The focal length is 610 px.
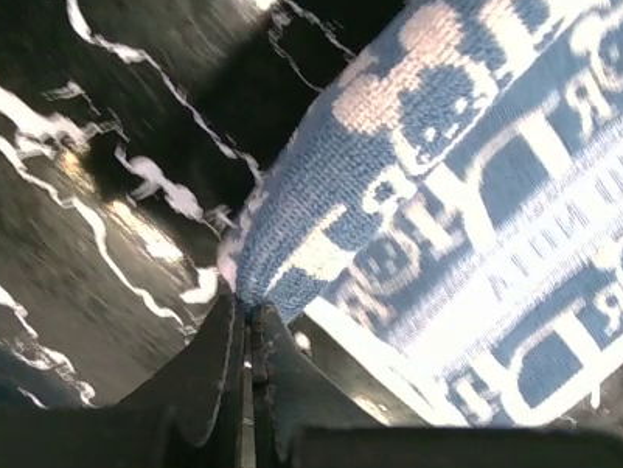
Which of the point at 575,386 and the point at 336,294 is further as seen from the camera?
the point at 575,386

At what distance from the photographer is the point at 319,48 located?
20.0cm

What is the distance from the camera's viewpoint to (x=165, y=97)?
19.2 cm

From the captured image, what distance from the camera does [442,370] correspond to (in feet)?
0.830

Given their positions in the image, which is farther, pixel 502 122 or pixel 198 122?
pixel 502 122

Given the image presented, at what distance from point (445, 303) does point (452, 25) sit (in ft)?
0.412

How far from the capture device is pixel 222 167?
0.206 metres

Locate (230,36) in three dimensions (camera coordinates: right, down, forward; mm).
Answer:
(-26, -63, 191)

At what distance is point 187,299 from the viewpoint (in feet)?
0.729

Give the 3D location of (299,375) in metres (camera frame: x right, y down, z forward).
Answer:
(-0.002, 0.022, 0.096)

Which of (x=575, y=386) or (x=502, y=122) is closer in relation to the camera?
(x=502, y=122)

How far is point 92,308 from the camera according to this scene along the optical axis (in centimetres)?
21.3

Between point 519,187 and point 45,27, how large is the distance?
0.171 metres

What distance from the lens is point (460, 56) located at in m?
0.139

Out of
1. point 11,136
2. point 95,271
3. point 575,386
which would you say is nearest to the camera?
point 11,136

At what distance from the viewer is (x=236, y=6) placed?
0.615ft

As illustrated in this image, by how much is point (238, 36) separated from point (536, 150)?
0.376ft

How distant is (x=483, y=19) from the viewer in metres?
0.138

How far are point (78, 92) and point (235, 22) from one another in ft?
0.177

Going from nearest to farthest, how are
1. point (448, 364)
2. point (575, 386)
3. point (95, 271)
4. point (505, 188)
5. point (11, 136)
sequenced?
point (11, 136)
point (95, 271)
point (505, 188)
point (448, 364)
point (575, 386)

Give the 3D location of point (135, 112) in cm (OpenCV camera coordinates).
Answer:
(-5.7, -3.9, 19.1)

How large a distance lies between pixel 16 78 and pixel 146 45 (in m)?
0.041
